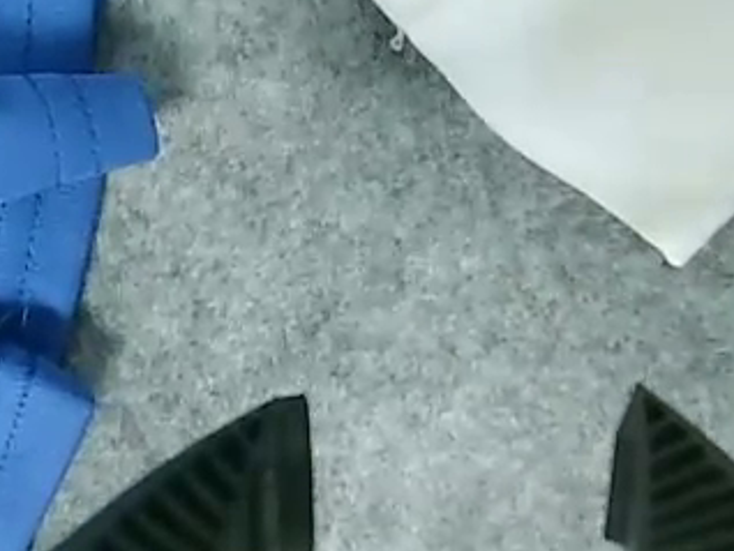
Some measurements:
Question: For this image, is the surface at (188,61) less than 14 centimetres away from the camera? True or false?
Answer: False

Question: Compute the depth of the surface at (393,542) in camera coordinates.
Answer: It's about 19.6 centimetres away.

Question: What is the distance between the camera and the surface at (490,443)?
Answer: Estimated at 18.9 centimetres.

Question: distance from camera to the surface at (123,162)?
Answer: It's about 16.5 centimetres away.

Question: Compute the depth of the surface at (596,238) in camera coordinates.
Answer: It's roughly 17.8 centimetres from the lens.

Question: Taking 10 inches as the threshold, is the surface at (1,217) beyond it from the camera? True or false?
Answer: False

